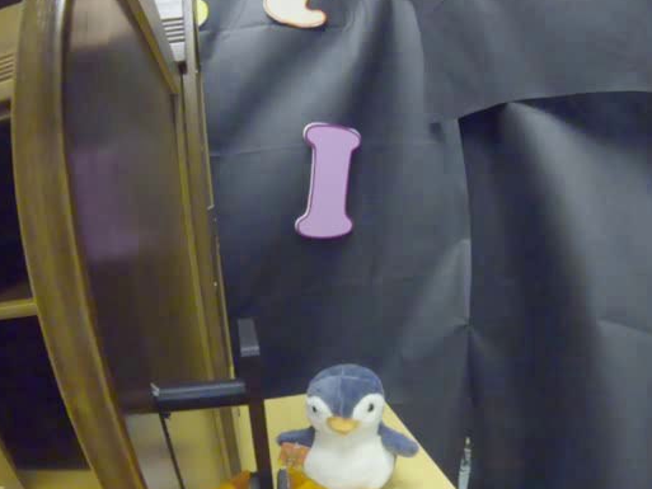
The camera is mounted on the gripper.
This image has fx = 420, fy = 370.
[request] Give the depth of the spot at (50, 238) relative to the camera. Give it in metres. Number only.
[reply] 0.087
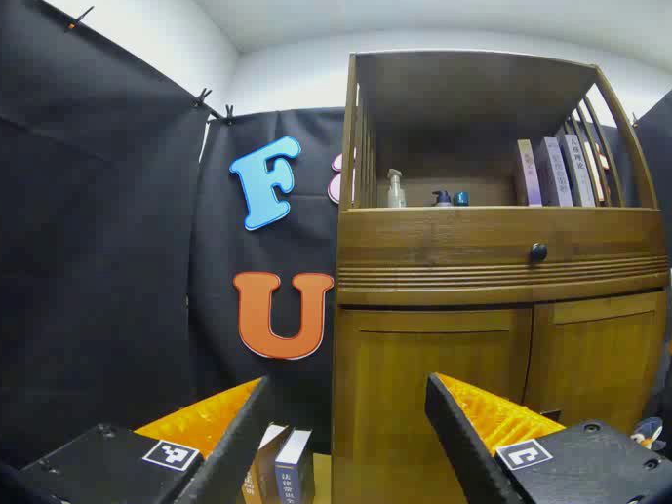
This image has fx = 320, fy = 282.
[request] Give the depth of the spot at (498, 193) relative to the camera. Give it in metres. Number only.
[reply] 0.796
